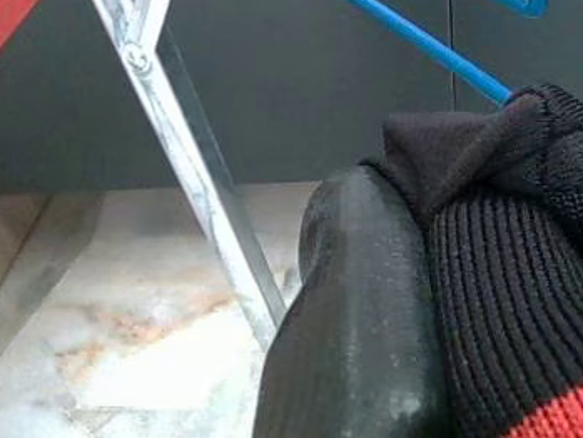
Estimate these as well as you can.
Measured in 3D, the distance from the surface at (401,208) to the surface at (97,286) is forty-four inches.
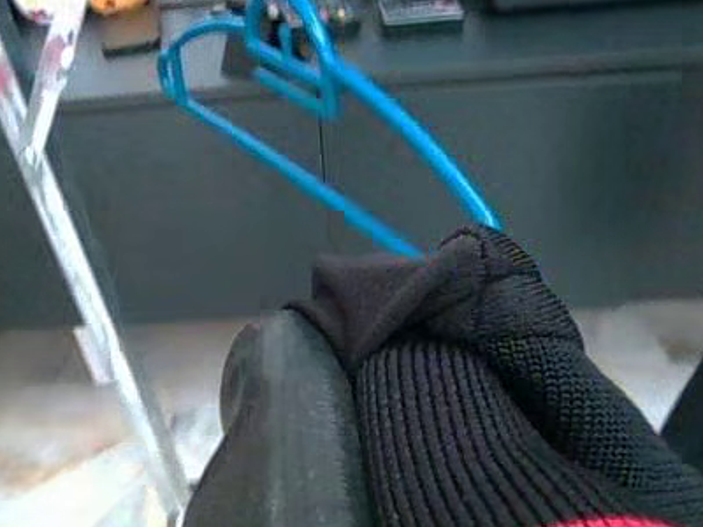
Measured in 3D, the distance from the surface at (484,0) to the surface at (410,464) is thirty-seven inches.
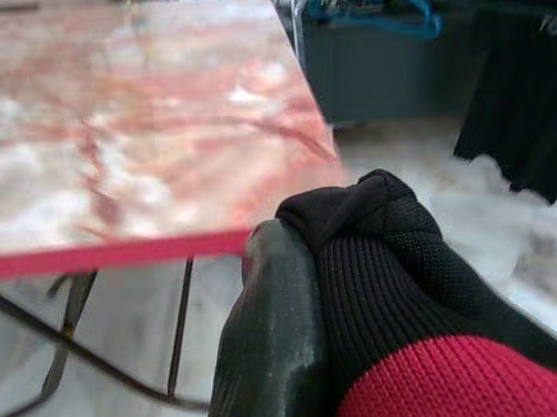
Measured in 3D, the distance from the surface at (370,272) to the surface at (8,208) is ten inches.
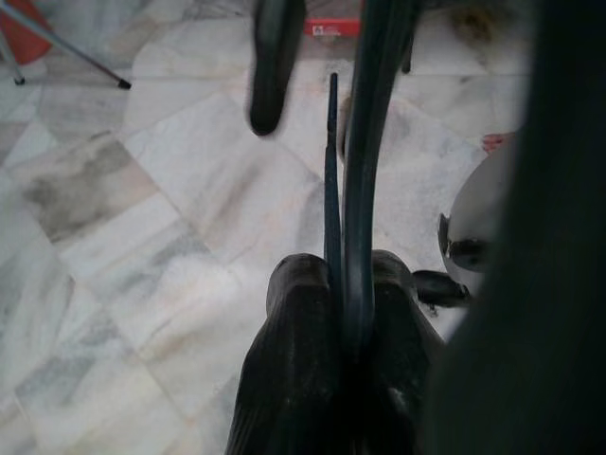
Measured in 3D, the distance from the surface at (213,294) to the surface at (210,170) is thirteen inches.
